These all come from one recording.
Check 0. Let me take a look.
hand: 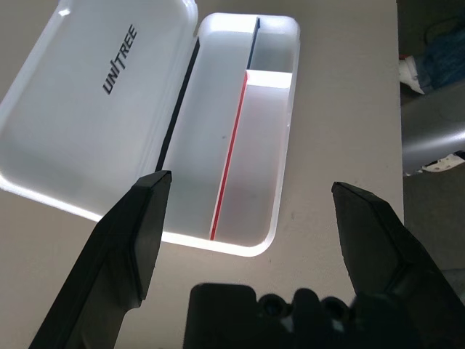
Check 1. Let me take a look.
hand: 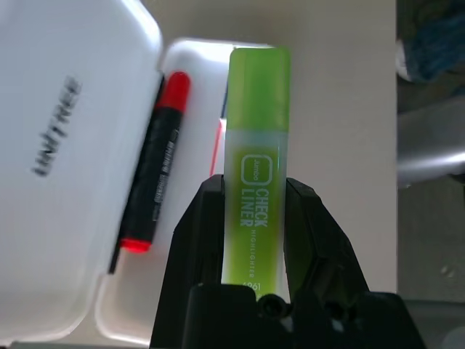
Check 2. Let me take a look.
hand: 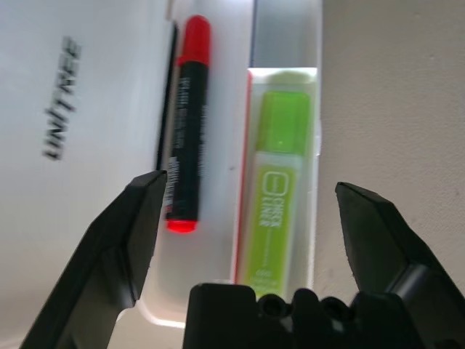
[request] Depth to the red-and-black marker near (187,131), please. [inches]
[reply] Close to 6.1 inches.
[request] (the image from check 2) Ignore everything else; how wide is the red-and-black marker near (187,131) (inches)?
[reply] Roughly 0.6 inches.
